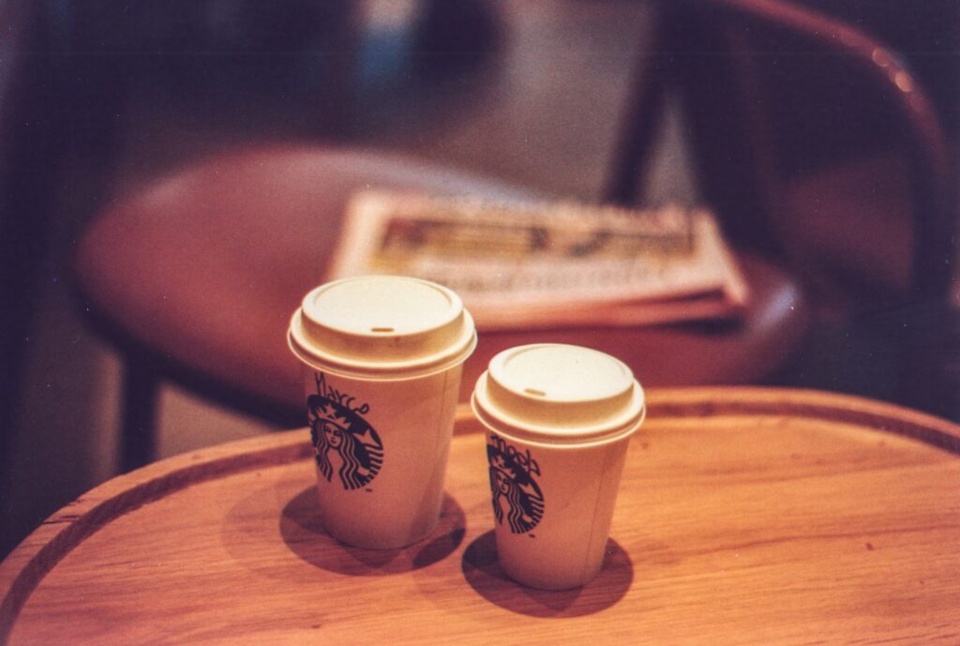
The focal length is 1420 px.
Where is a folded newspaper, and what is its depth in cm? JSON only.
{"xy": [548, 260], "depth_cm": 106.6}
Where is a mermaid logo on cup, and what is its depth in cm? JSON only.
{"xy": [343, 437], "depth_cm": 66.4}
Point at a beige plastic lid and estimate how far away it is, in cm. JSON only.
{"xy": [382, 327], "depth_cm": 64.3}
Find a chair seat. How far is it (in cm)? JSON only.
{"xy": [283, 246], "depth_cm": 106.5}
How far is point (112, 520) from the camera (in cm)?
72.2
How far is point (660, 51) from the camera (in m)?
1.238
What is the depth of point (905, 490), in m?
0.777
